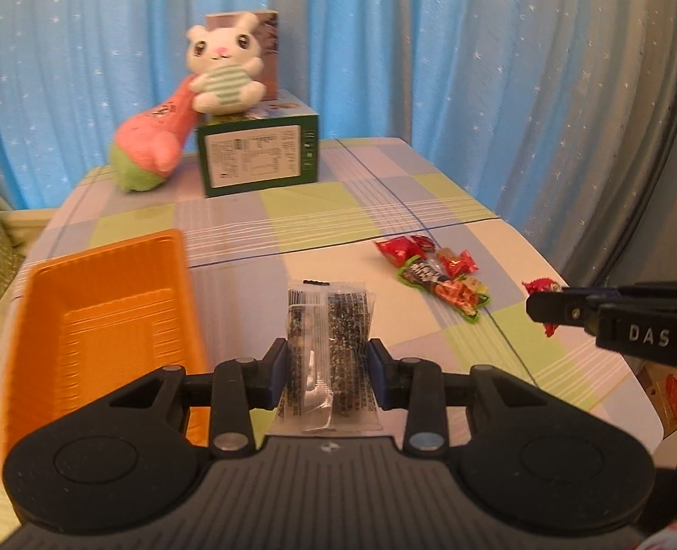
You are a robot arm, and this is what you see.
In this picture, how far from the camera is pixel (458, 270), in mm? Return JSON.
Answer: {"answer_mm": 418}
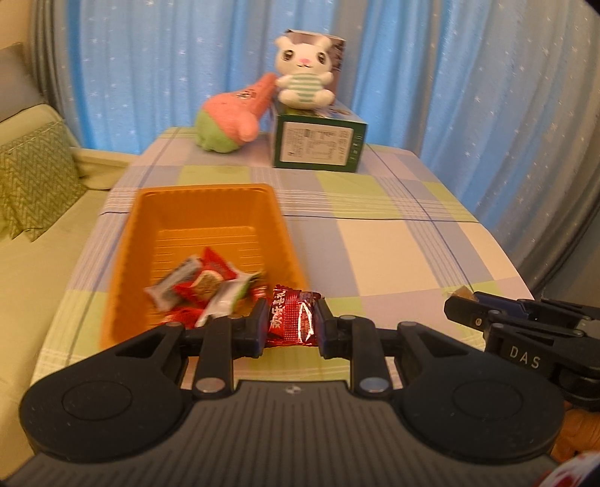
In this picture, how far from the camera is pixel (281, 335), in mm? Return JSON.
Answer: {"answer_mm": 136}
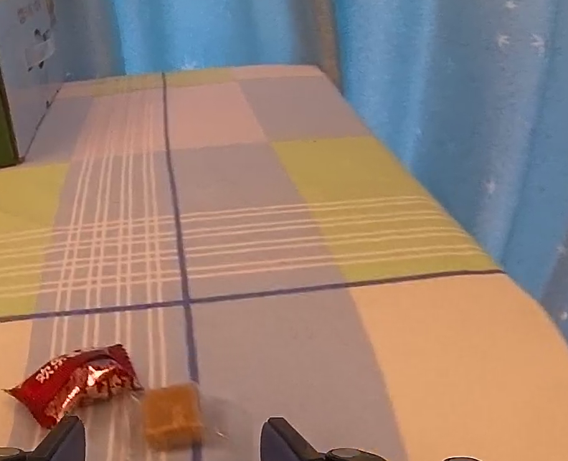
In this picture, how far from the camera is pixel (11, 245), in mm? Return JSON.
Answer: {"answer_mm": 279}
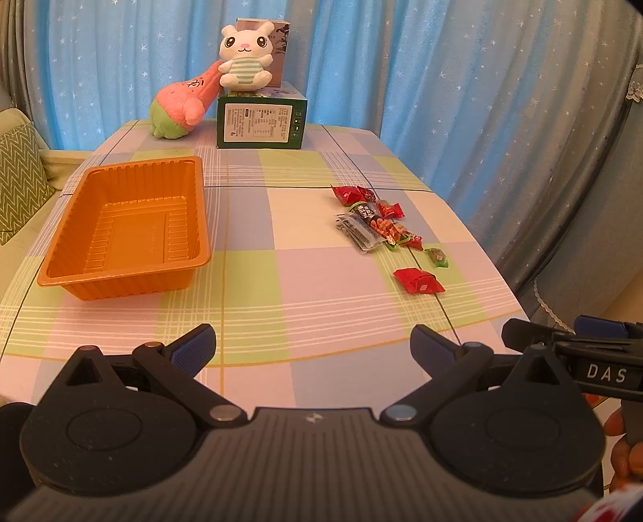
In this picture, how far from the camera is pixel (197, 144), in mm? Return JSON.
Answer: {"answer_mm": 650}
